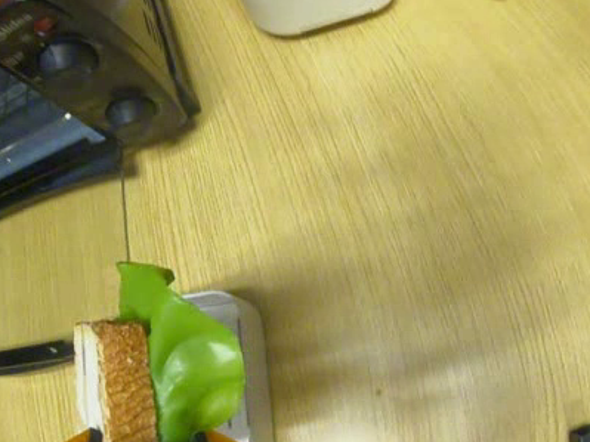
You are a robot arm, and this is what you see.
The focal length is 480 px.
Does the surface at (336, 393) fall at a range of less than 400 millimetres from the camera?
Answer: yep
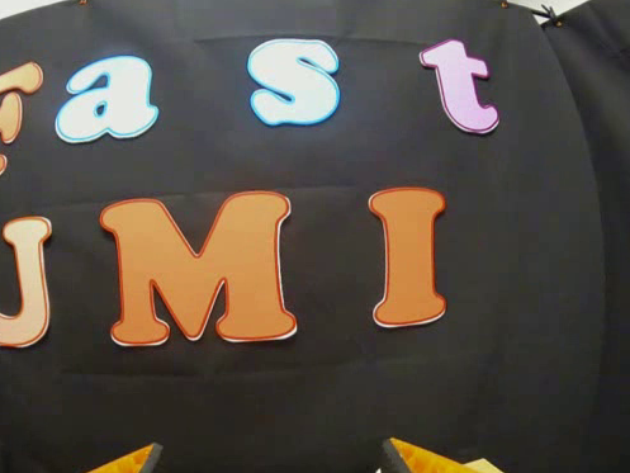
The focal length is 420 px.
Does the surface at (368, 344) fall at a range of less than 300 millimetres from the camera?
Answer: nope
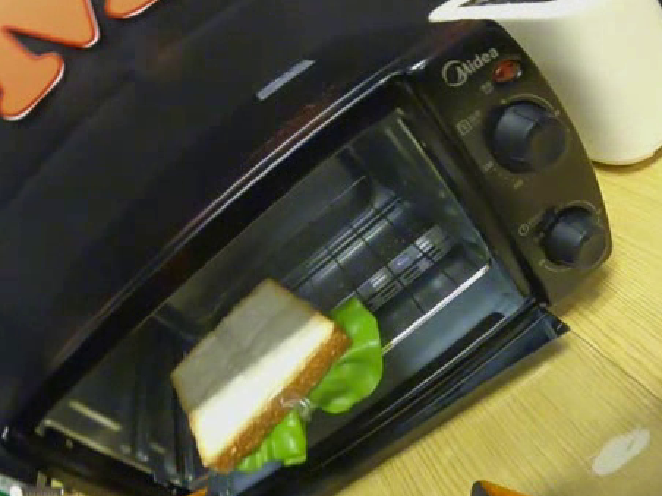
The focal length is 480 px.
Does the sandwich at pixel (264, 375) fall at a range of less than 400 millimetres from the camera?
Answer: yep
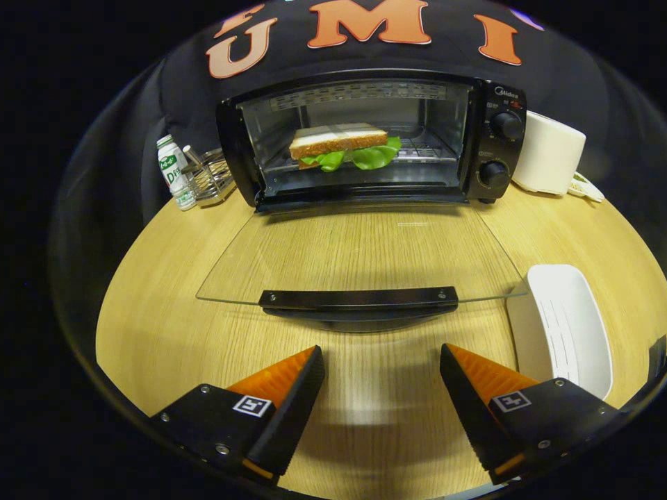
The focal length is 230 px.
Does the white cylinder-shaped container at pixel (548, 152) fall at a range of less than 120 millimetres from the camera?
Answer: nope
